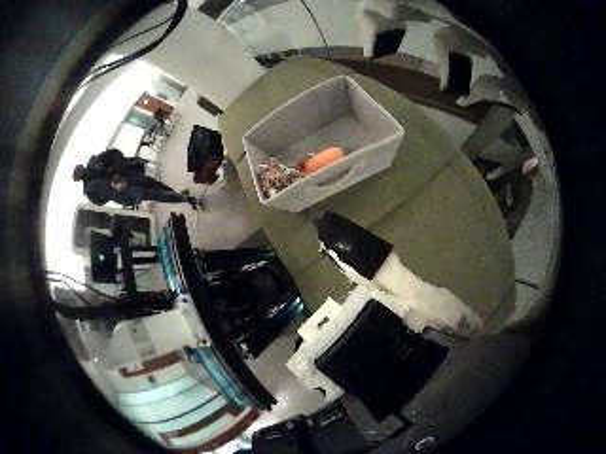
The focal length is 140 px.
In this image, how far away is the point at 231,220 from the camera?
4.176ft

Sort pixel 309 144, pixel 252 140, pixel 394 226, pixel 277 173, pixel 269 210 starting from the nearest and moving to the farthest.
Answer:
pixel 277 173
pixel 394 226
pixel 252 140
pixel 309 144
pixel 269 210

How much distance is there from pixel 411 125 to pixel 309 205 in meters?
0.458

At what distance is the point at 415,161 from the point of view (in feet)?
1.090

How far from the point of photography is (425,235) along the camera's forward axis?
0.312 metres

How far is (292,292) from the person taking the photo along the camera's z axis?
0.586 m

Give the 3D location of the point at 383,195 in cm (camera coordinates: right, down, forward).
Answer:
(23.5, -7.8, 36.9)

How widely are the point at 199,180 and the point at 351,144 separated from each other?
1.340 metres

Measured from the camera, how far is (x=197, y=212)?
5.053ft

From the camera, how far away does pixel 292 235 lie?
47.7cm

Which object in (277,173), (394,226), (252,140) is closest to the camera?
(277,173)

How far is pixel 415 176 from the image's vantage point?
0.332m

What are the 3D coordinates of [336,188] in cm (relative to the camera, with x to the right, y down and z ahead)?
(9.4, -9.6, 37.8)

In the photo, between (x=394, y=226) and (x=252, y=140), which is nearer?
(x=394, y=226)

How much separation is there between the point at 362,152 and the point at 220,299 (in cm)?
74.4

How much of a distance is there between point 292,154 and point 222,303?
0.706 metres

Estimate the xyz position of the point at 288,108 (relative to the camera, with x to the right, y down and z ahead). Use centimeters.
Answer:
(-3.7, -31.8, 32.3)

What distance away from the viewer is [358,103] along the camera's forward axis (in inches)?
11.33

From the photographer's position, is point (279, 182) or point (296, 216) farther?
point (296, 216)

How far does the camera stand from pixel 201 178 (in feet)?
3.629

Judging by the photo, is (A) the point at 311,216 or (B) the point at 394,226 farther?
(A) the point at 311,216

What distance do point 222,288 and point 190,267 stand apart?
336mm

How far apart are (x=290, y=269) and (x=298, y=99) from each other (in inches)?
20.84
